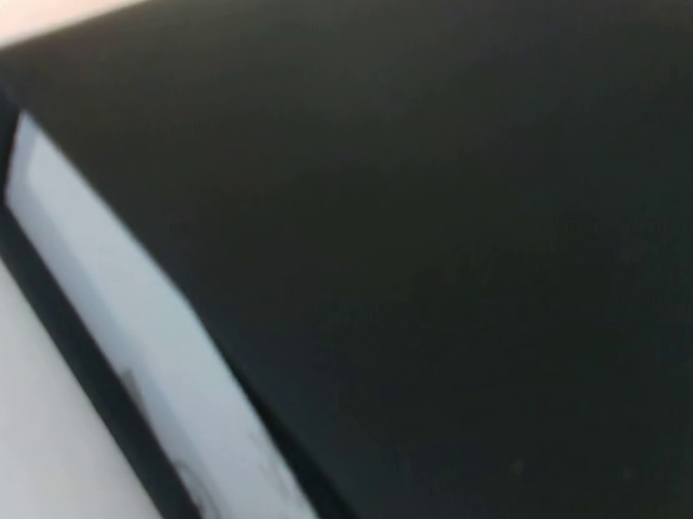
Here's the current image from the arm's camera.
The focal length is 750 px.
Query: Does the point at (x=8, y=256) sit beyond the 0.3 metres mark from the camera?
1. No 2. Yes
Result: 1
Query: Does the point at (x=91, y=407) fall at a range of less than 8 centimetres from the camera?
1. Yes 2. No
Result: 2
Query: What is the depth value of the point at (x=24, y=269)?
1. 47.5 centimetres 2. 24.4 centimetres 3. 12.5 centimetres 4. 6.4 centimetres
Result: 3
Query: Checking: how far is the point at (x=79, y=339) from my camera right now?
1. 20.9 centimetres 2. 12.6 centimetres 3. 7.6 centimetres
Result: 2
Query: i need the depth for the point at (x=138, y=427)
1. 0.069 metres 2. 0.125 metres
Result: 2
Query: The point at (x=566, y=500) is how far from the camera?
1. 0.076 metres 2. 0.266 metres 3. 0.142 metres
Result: 1
